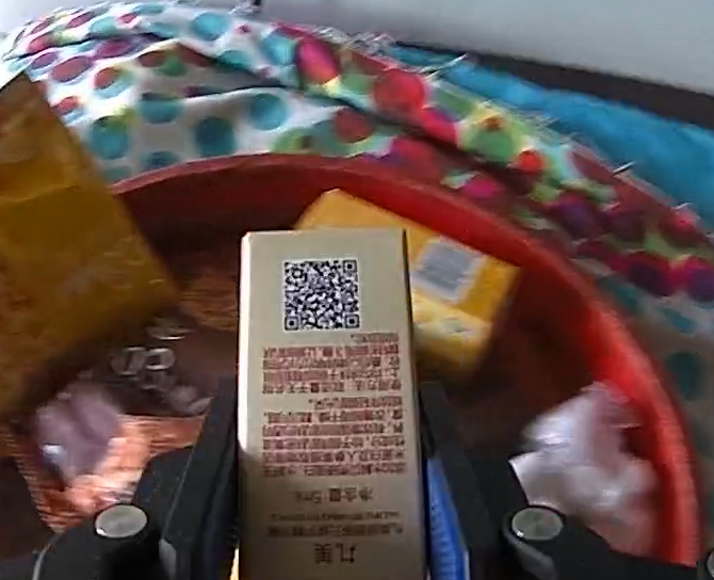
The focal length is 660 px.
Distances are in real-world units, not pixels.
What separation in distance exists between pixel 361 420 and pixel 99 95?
31.3cm

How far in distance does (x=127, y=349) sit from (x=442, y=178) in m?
0.179

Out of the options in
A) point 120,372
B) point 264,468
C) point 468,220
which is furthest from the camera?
point 468,220

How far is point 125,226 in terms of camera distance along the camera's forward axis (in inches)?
10.63

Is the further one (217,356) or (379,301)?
(217,356)

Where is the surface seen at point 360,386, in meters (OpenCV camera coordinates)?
(0.001, 0.015, 0.102)

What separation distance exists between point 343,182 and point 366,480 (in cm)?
22.3

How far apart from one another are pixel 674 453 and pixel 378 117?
0.242m

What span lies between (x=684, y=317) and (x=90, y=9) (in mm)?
427

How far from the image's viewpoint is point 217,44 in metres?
0.370

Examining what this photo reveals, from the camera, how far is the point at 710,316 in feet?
0.979

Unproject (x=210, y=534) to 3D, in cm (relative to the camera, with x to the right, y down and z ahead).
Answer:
(-1.9, 3.2, 7.9)

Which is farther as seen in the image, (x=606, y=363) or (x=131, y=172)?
(x=131, y=172)

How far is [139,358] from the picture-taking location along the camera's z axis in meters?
0.251

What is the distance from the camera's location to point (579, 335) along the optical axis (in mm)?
274

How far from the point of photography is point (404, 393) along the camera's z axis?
0.102m

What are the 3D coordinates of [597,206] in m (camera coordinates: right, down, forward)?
(0.132, -0.044, 0.340)

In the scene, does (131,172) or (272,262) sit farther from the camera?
(131,172)

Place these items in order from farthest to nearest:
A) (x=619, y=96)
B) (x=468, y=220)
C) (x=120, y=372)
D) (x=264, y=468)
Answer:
(x=619, y=96) → (x=468, y=220) → (x=120, y=372) → (x=264, y=468)

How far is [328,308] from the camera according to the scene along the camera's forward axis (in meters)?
0.107

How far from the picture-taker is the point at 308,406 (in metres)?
0.100

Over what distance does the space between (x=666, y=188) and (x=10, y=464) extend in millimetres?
369

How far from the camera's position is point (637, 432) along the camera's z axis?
9.40 inches
